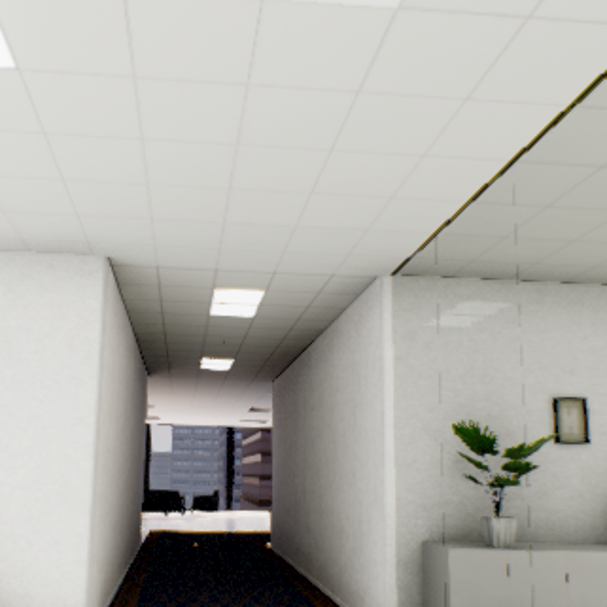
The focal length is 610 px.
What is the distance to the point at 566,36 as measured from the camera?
2.68m

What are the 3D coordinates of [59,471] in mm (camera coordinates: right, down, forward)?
(-1857, 1282, 4266)

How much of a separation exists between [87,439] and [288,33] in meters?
3.19

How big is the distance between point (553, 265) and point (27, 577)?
4.75m

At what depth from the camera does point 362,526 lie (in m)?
5.35

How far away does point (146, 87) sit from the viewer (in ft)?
9.24

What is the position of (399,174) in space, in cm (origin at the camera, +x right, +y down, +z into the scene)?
(52, -70, 370)

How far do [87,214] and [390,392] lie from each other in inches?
109

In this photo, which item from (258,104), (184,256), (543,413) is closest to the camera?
(258,104)

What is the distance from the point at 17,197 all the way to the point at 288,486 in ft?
21.3

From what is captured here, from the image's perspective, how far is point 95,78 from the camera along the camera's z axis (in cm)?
273

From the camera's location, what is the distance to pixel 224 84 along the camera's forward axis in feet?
9.27

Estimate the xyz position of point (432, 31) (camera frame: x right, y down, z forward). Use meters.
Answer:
(0.47, -1.03, 2.60)

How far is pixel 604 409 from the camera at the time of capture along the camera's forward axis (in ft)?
17.8

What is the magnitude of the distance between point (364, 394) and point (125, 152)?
126 inches

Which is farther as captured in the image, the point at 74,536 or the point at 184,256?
the point at 184,256

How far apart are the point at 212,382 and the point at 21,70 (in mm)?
9066

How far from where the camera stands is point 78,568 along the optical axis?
4.10m

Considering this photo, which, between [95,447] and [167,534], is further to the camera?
[167,534]

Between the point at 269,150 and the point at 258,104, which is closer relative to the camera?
the point at 258,104

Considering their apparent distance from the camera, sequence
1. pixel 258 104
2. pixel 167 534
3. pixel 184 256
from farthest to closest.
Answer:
pixel 167 534, pixel 184 256, pixel 258 104

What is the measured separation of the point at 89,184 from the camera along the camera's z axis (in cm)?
366

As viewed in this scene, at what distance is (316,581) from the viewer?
22.5 feet
